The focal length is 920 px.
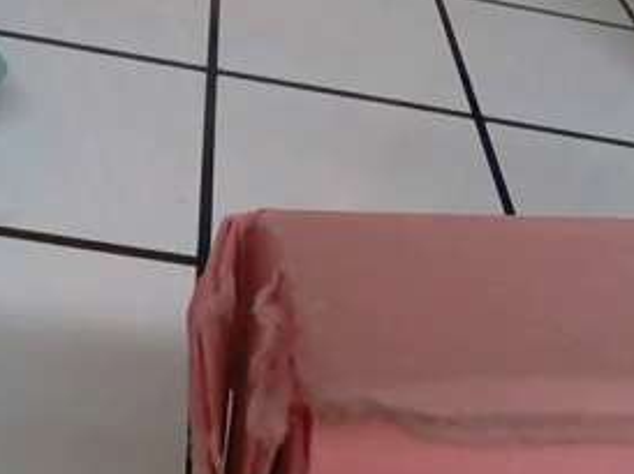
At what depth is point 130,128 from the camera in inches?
11.30

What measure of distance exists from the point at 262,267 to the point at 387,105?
0.887 feet

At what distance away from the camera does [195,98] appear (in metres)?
0.31

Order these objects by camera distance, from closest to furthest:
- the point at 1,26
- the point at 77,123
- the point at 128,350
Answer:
the point at 128,350, the point at 77,123, the point at 1,26

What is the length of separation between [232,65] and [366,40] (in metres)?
0.07

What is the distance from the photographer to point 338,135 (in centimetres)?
31.5

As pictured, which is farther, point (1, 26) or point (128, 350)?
point (1, 26)

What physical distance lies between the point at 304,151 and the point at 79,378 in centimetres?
12.2

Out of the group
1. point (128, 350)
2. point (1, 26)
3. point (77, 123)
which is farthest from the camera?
point (1, 26)

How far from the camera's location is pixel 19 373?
20.6 cm

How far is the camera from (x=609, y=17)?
0.45 metres

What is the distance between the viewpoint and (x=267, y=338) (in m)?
0.06

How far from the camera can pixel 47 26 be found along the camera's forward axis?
0.32 meters

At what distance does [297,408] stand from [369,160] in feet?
0.84

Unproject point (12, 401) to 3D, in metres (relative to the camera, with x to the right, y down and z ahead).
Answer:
(-0.069, 0.037, 0.200)

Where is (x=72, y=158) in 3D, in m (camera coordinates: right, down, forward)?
(-0.073, -0.024, 0.269)

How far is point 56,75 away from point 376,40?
5.28 inches

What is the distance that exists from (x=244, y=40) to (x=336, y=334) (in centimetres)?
29.8

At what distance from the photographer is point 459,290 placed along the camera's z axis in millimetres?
69

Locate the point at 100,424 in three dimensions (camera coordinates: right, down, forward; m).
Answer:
(-0.049, 0.042, 0.202)

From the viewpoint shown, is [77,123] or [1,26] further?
[1,26]

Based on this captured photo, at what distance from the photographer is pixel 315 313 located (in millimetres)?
63
